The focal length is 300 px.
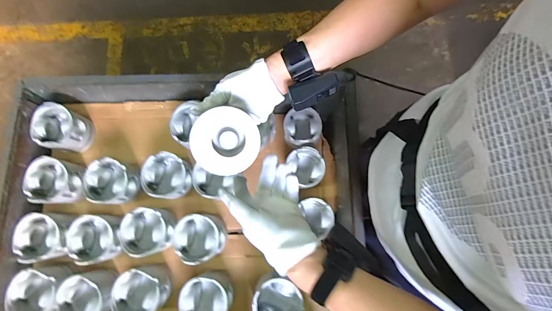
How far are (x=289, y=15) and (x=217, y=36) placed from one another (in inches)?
14.00

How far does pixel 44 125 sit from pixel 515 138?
31.43 inches

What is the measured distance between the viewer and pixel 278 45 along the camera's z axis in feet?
4.514

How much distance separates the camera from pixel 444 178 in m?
0.283

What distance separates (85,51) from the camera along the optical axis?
1.344m

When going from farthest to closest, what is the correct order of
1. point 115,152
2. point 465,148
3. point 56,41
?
1. point 56,41
2. point 115,152
3. point 465,148

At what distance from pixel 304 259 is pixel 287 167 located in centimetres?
12.9

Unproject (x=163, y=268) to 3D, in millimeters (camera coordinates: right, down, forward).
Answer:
(-240, 241, 631)

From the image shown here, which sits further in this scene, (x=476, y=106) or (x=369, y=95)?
(x=369, y=95)

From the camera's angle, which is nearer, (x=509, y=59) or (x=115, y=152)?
(x=509, y=59)

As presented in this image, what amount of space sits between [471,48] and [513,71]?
137.5 cm

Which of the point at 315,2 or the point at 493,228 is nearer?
the point at 493,228

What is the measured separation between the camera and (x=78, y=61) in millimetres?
1381

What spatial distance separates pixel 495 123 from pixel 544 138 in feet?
0.107

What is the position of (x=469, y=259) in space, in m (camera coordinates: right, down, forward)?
(0.186, 0.100, 0.286)

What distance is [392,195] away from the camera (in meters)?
0.379

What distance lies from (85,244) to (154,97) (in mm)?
351

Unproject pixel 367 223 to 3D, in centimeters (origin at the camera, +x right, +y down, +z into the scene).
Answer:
(17.2, 12.7, 55.9)

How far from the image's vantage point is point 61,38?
1379mm

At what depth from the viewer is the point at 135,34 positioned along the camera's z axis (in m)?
1.399

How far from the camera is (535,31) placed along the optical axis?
0.175 metres

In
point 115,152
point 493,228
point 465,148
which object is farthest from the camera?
point 115,152

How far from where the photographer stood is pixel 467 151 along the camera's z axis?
0.227 metres
